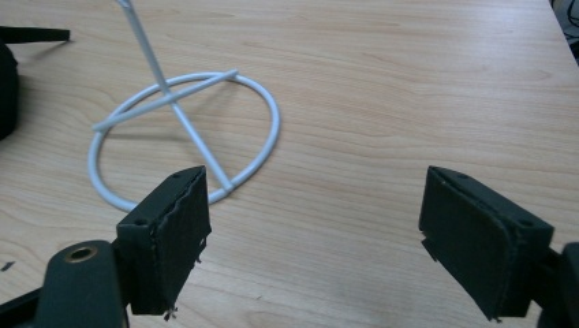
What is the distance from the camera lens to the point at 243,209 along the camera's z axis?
0.554ft

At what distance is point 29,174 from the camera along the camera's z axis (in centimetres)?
20.2

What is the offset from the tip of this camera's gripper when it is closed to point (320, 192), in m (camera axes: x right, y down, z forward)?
(0.009, 0.007, 0.059)

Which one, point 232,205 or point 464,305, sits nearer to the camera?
point 464,305

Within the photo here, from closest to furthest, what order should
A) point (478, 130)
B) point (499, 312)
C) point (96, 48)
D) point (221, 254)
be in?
point (499, 312), point (221, 254), point (478, 130), point (96, 48)

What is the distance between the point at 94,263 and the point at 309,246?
0.108 m

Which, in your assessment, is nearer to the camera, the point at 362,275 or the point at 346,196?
the point at 362,275

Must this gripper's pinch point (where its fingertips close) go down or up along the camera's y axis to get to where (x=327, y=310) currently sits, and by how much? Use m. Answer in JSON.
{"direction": "down", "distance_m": 0.057}

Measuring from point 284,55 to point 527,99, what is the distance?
18.7 centimetres

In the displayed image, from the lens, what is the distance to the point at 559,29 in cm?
25.1

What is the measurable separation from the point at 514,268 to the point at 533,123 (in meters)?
0.173

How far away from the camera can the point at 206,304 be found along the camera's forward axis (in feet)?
0.457

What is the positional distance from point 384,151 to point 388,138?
1.1 cm

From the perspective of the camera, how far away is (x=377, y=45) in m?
0.260

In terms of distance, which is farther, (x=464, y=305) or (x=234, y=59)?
(x=234, y=59)

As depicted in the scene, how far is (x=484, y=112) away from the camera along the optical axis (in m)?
0.199

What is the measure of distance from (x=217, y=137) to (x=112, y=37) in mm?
216

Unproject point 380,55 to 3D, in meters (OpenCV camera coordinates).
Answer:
(0.078, -0.093, 0.251)

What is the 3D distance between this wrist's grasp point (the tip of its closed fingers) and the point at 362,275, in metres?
0.059

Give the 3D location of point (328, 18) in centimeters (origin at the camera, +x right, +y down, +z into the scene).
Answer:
(4.1, -14.9, 30.0)

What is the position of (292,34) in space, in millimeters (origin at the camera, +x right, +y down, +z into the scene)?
(5, -126, 286)

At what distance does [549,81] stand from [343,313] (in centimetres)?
22.2

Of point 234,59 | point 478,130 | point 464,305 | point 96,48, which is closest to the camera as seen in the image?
point 464,305

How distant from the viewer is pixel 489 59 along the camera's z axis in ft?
0.767

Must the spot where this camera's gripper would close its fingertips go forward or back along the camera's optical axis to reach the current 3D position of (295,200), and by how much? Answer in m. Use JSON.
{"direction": "forward", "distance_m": 0.058}

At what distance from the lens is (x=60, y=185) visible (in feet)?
0.636

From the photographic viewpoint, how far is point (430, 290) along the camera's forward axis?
0.133 metres
